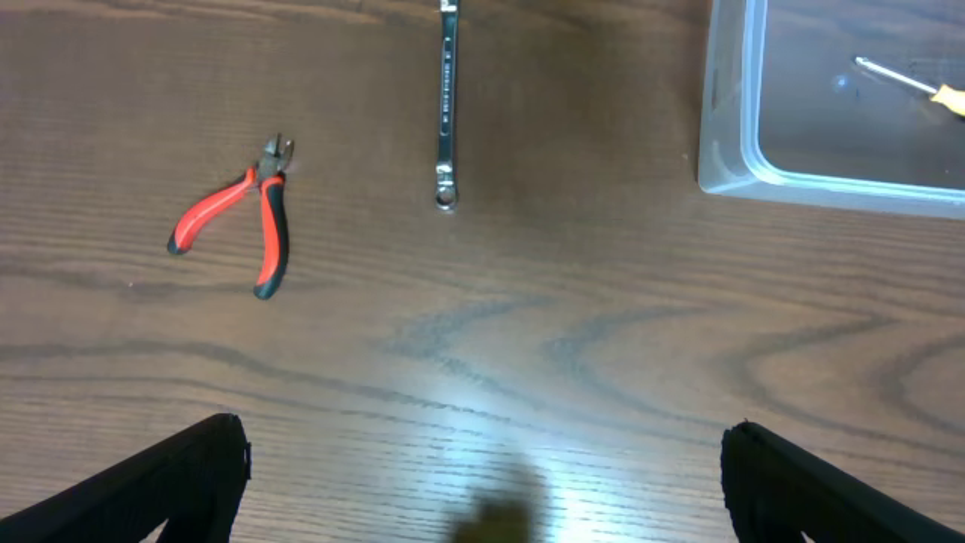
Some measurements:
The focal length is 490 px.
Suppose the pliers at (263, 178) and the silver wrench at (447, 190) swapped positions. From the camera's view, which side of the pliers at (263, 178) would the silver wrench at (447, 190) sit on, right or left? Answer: left
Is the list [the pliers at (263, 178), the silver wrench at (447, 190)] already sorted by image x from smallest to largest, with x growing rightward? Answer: yes
